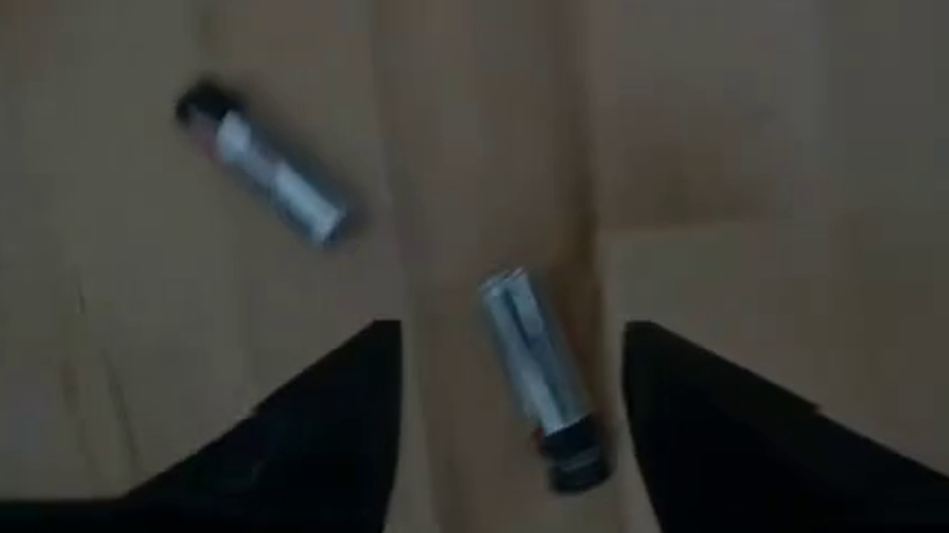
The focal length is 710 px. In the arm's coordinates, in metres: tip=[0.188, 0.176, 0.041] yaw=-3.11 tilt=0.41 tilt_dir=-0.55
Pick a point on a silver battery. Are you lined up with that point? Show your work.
Silver battery: pixel (535, 378)
Spot straight below the gripper: (571, 281)
Offset right in the image: about -0.005 m
Offset up in the image: about -0.018 m
Image right, in the arm's axes = (cos(yaw), sin(yaw)) = (cos(-3.11), sin(-3.11)) = (-1.000, -0.032)
Image up, in the arm's axes = (-sin(yaw), cos(yaw)) = (0.032, -1.000)
Move = offset right * image right + offset up * image up = -0.005 * (-1.000, -0.032) + (-0.018) * (0.032, -1.000) = (0.004, 0.018) m
Goal = tip + move = (0.188, 0.176) + (0.004, 0.018) = (0.192, 0.194) m
Distance to move = sqrt(0.004^2 + 0.018^2) = 0.018 m
Lined up (within 0.02 m)? 0.018 < 0.02, so yes
